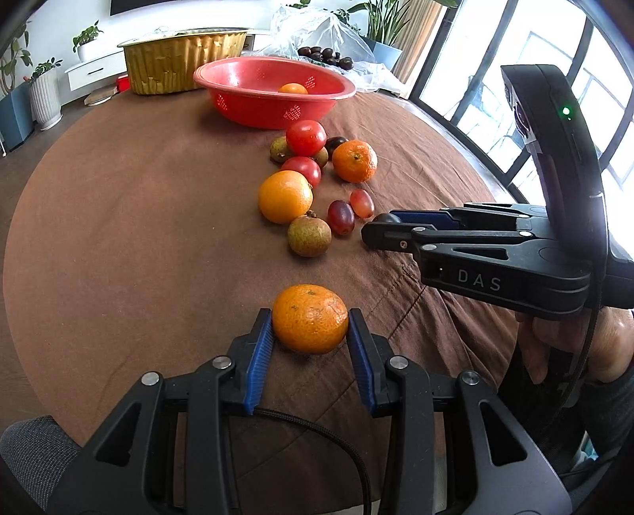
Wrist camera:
Question: Can I get the width of the small mandarin? Round it. Spell it out.
Answer: four centimetres

Question: Between the plum and the small mandarin, which is nearer the lens?
Answer: the small mandarin

Question: how far the plum near x=386, y=218 from the small mandarin near x=310, y=319
Round it. Spell it out.
Answer: nine centimetres

